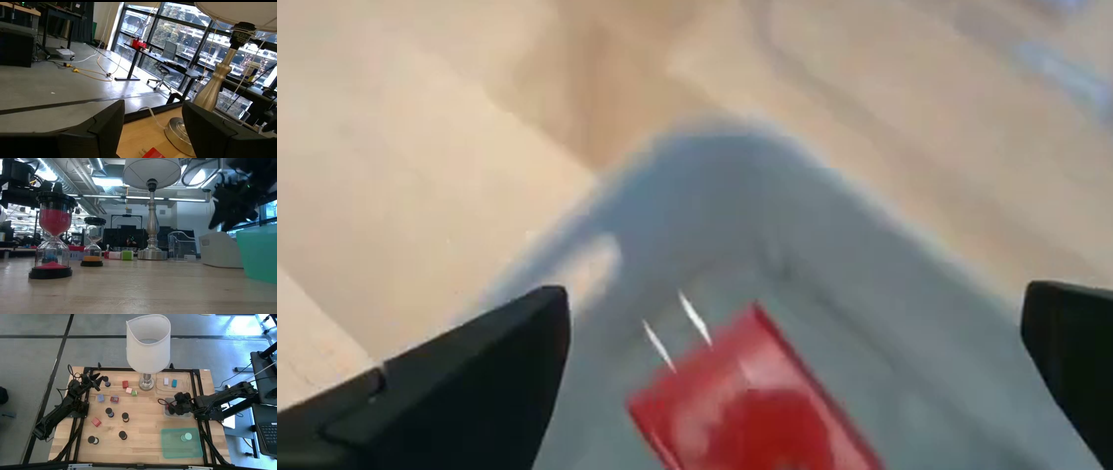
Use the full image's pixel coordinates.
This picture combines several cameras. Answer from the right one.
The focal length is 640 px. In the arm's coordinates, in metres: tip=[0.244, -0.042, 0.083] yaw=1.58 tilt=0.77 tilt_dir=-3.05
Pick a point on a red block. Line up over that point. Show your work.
Red block: at (752, 431)
Going straight down, the gripper lands at: (804, 374)
Offset right in the picture ≈ -0.013 m
Offset up in the picture ≈ -0.014 m
Picture right, in the arm's axes = (cos(yaw), sin(yaw)) = (cos(1.58), sin(1.58)) = (-0.009, 1.000)
Picture up, in the arm's axes = (-sin(yaw), cos(yaw)) = (-1.000, -0.009)
Move = offset right × picture right + offset up × picture up = -0.013 × (-0.009, 1.000) + (-0.014) × (-1.000, -0.009) = (0.014, -0.013) m
New position = tip + move = (0.244, -0.042) + (0.014, -0.013) = (0.258, -0.055) m
Distance to move = √(0.014² + (-0.013)²) = 0.019 m
Lined up already (within 0.02 m)? 0.019 < 0.02, so yes
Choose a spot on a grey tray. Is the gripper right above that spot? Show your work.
Grey tray: at (706, 198)
Going straight down, the gripper lands at: (804, 374)
Offset right in the picture ≈ -0.025 m
Offset up in the picture ≈ 0.044 m
Picture right, in the arm's axes = (cos(yaw), sin(yaw)) = (cos(1.58), sin(1.58)) = (-0.009, 1.000)
Picture up, in the arm's axes = (-sin(yaw), cos(yaw)) = (-1.000, -0.009)
Move = offset right × picture right + offset up × picture up = -0.025 × (-0.009, 1.000) + 0.044 × (-1.000, -0.009) = (-0.044, -0.025) m
New position = tip + move = (0.244, -0.042) + (-0.044, -0.025) = (0.200, -0.067) m
Distance to move = √((-0.044)² + (-0.025)²) = 0.051 m
Lined up (within 0.02 m)? 0.051 ≥ 0.02, so no
